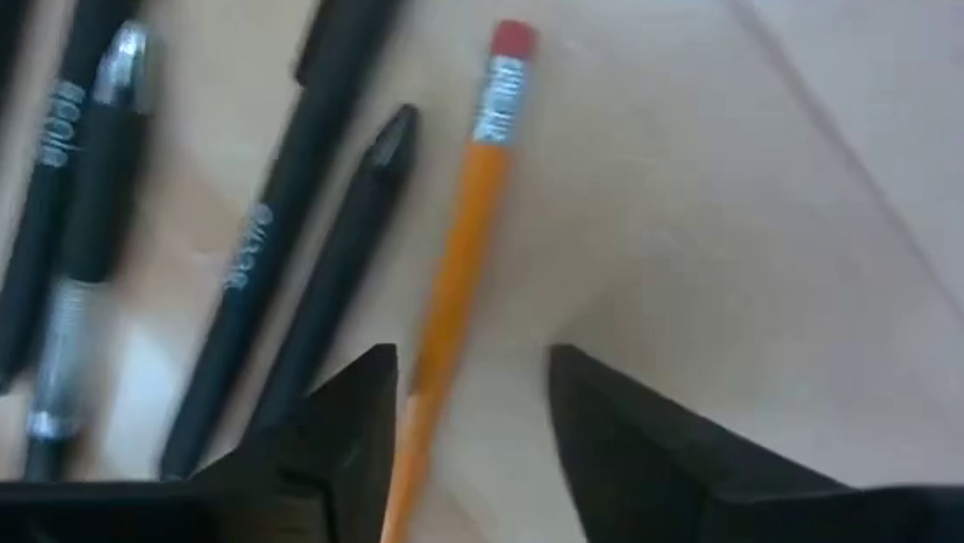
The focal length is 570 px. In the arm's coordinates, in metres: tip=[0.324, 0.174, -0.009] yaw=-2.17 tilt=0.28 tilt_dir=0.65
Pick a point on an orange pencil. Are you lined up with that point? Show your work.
Orange pencil: at (455, 247)
Spot straight below the gripper: (478, 355)
Offset right in the image ≈ -0.004 m
Offset up in the image ≈ 0.022 m
Image right, in the arm's axes = (cos(yaw), sin(yaw)) = (cos(-2.17), sin(-2.17)) = (-0.564, -0.826)
Image up, in the arm's axes = (-sin(yaw), cos(yaw)) = (0.826, -0.564)
Move = offset right · image right + offset up · image up = -0.004 · (-0.564, -0.826) + 0.022 · (0.826, -0.564) = (0.020, -0.009) m
Goal = tip + move = (0.324, 0.174) + (0.020, -0.009) = (0.344, 0.165) m
Distance to move = √(0.020² + (-0.009)²) = 0.022 m
Lined up (within 0.02 m)? 0.022 ≥ 0.02, so no
